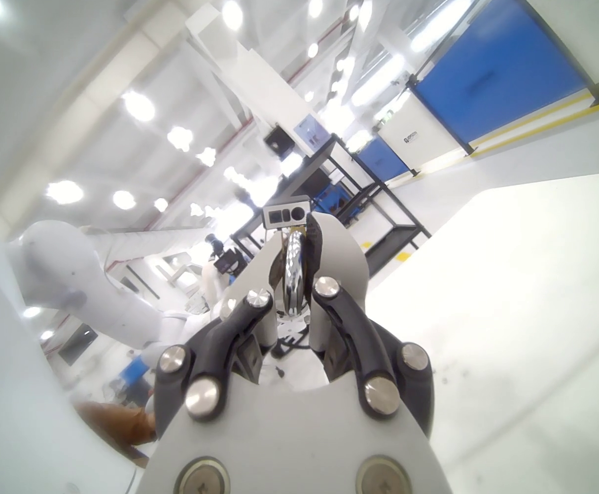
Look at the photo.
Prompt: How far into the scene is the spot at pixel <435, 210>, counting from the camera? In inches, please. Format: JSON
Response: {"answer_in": 98.8}

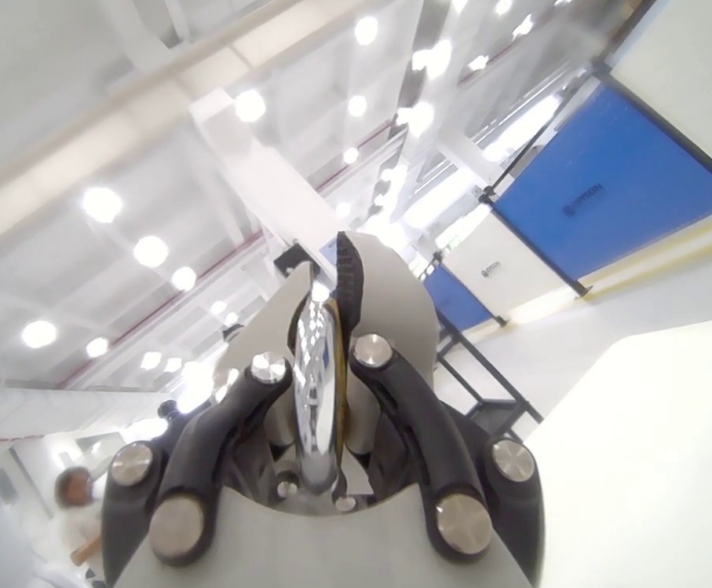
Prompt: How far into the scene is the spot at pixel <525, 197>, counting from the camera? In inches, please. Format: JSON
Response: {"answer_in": 121.5}

